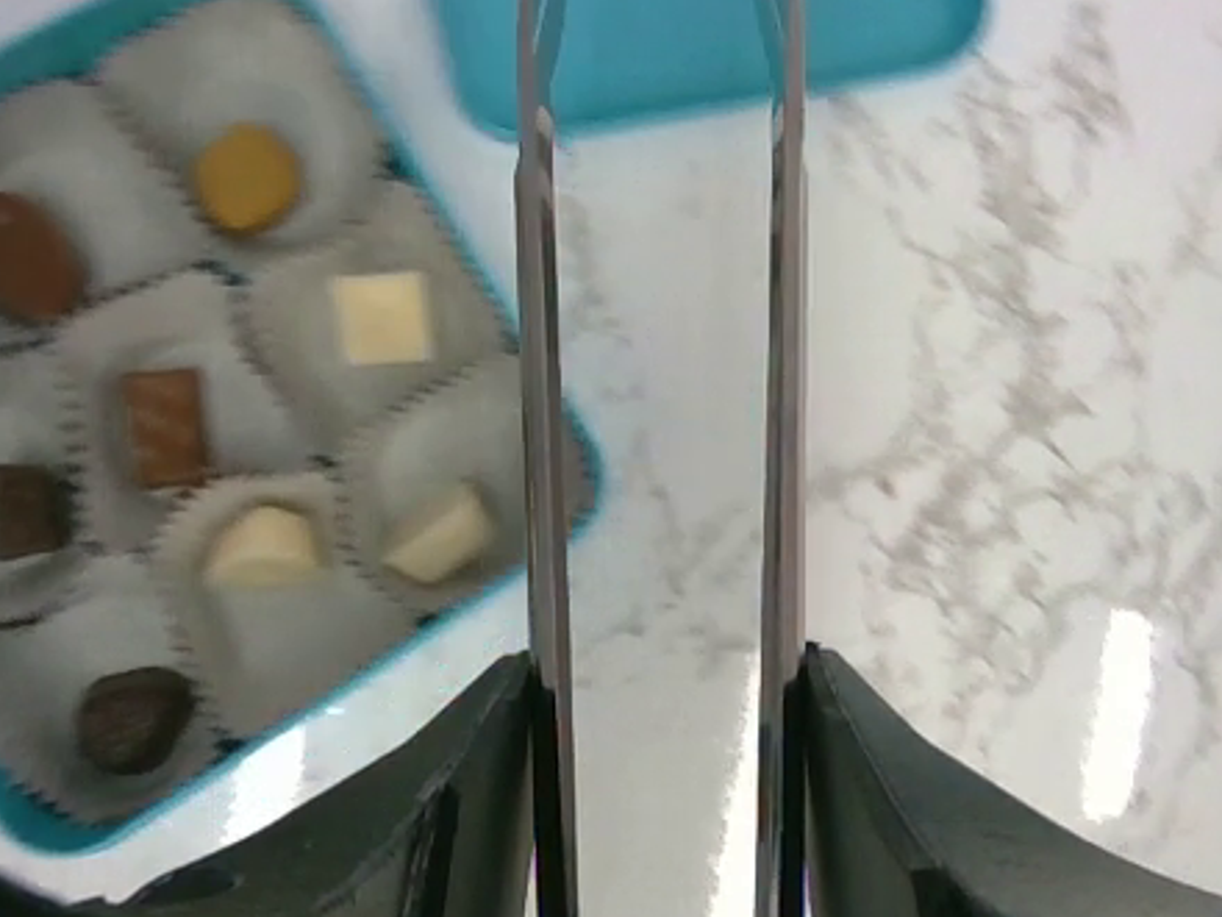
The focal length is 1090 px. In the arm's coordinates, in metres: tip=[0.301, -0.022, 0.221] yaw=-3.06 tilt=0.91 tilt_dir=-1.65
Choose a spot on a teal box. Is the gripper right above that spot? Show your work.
Teal box: at (65, 45)
Spot straight below the gripper: (547, 602)
Offset right in the image ≈ -0.130 m
Offset up in the image ≈ 0.152 m
Image right, in the arm's axes = (cos(yaw), sin(yaw)) = (cos(-3.06), sin(-3.06)) = (-0.997, -0.082)
Image up, in the arm's axes = (-sin(yaw), cos(yaw)) = (0.082, -0.997)
Move = offset right * image right + offset up * image up = -0.130 * (-0.997, -0.082) + 0.152 * (0.082, -0.997) = (0.142, -0.141) m
Goal = tip + move = (0.301, -0.022) + (0.142, -0.141) = (0.443, -0.163) m
Length of the move = sqrt(0.142^2 + (-0.141)^2) = 0.200 m
Lined up (within 0.02 m)? 0.200 >= 0.02, so no
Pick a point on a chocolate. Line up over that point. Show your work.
Chocolate: at (134, 718)
Spot straight below the gripper: (547, 602)
Offset right in the image ≈ -0.121 m
Offset up in the image ≈ -0.031 m
Image right, in the arm's axes = (cos(yaw), sin(yaw)) = (cos(-3.06), sin(-3.06)) = (-0.997, -0.082)
Image up, in the arm's axes = (-sin(yaw), cos(yaw)) = (0.082, -0.997)
Move = offset right * image right + offset up * image up = -0.121 * (-0.997, -0.082) + (-0.031) * (0.082, -0.997) = (0.118, 0.041) m
Goal = tip + move = (0.301, -0.022) + (0.118, 0.041) = (0.419, 0.019) m
Length of the move = sqrt(0.118^2 + 0.041^2) = 0.125 m
Lined up before the move (within 0.02 m)? 0.125 >= 0.02, so no
